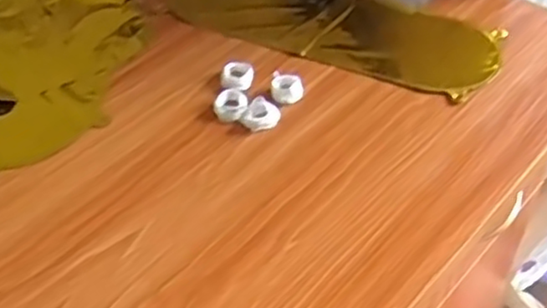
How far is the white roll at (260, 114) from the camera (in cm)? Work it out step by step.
Opposite edges: (271, 101), (251, 132)
True span ≈ 3.2 cm
Span in pixels = √((271 - 251)² + (132 - 101)²) = 37 px
Focal length ≈ 650 px
Distance from the camera = focal length × true span / span in pixels = 650 × 3.2 / 37 = 56.2 cm
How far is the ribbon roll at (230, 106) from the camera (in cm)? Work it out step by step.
Opposite edges: (212, 105), (248, 105)
True span ≈ 3.1 cm
Span in pixels = 248 - 212 = 36 px
Distance from the camera = focal length × true span / span in pixels = 650 × 3.1 / 36 = 56.0 cm
